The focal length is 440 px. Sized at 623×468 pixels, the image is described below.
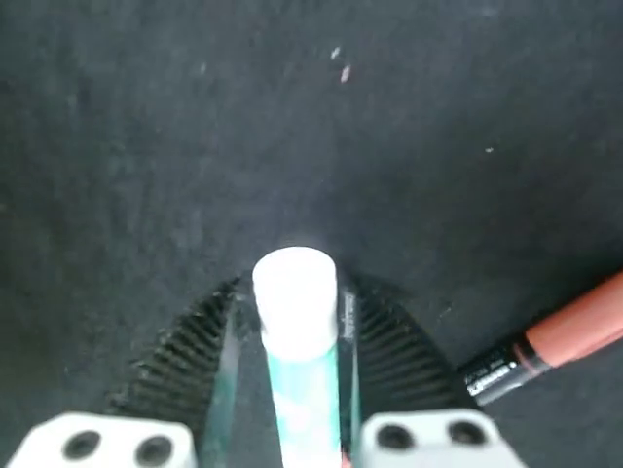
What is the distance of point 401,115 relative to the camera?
0.307 feet

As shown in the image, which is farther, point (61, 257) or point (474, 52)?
point (61, 257)

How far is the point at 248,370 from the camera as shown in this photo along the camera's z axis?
0.464ft

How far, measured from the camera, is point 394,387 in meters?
0.089

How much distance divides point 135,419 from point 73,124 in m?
0.065

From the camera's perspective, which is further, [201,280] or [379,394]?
[201,280]

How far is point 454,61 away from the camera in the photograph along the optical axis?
8.7 cm

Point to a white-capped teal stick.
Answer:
(293, 298)

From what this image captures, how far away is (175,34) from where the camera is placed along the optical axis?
0.087m

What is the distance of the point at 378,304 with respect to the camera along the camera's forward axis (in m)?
0.114

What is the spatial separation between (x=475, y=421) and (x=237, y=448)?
0.374 ft

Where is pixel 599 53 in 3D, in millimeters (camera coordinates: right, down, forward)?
(54, -35, 85)

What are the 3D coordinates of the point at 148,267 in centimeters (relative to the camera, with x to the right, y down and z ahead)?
(-4.6, 0.9, 12.0)

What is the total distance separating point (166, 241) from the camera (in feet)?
0.377

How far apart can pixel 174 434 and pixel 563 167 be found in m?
0.094

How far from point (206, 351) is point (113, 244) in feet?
0.136

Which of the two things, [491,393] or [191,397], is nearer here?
[191,397]

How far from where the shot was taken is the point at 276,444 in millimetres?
163
